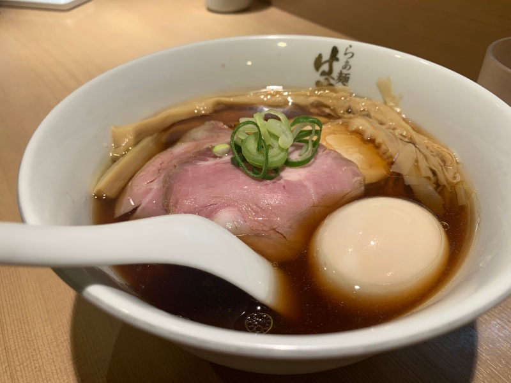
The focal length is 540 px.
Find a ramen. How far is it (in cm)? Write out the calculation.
Position in the image: (280, 202)
Opposite edges: (94, 204), (474, 194)
Span in pixels = √((474 - 94)² + (204 - 194)²) = 380 px
Real span ≈ 15.6 cm
Distance = focal length × real span / span in pixels = 540 × 15.6 / 380 = 22.2 cm
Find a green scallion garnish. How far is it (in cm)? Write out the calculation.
Position in the image: (273, 143)
Opposite edges: (232, 152), (320, 132)
Span in pixels = √((320 - 232)² + (152 - 132)²) = 90 px
Real span ≈ 3.7 cm
Distance = focal length × real span / span in pixels = 540 × 3.7 / 90 = 22.2 cm
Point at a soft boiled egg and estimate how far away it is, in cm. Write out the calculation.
Position in the image: (379, 251)
Opposite edges: (310, 257), (447, 244)
Span in pixels = √((447 - 310)² + (257 - 244)²) = 138 px
Real span ≈ 4.9 cm
Distance = focal length × real span / span in pixels = 540 × 4.9 / 138 = 19.2 cm
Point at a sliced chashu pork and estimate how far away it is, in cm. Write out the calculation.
Position in the image: (242, 193)
Opposite edges: (131, 182), (359, 195)
Span in pixels = √((359 - 131)² + (195 - 182)²) = 228 px
Real span ≈ 9.1 cm
Distance = focal length × real span / span in pixels = 540 × 9.1 / 228 = 21.6 cm
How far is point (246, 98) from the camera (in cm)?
27.4
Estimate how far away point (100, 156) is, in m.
0.227
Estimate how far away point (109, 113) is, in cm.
23.0
